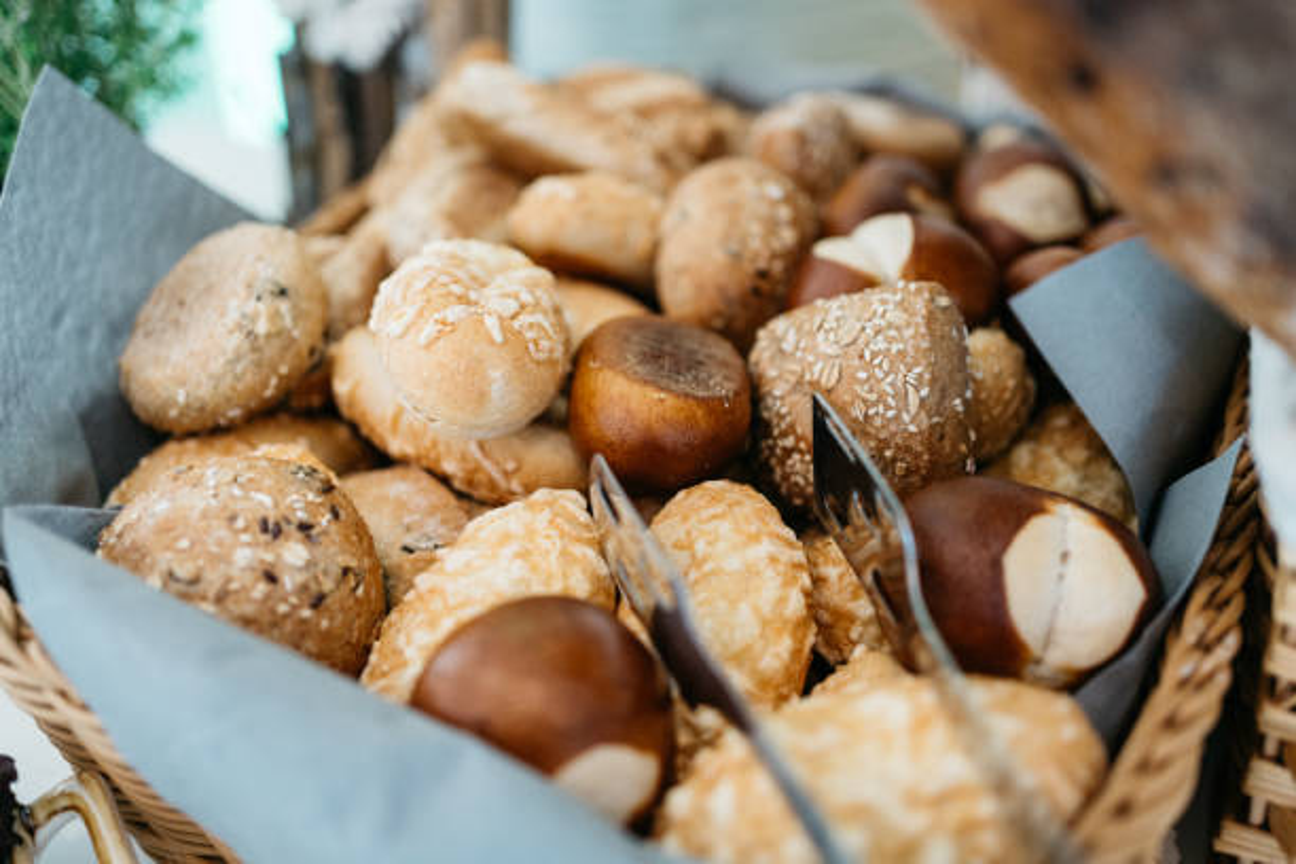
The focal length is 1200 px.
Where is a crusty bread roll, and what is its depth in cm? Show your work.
Position in the image: (259, 553)
Opposite edges: (132, 500), (382, 604)
Size in pixels = √((382 − 132)² + (604 − 500)²) = 271 px
True size ≈ 7.3 cm
Distance = focal length × true size ÷ size in pixels = 1200 × 7.3 ÷ 271 = 32.3 cm
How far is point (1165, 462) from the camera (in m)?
0.362
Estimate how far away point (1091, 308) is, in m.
0.371
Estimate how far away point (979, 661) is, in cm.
29.6
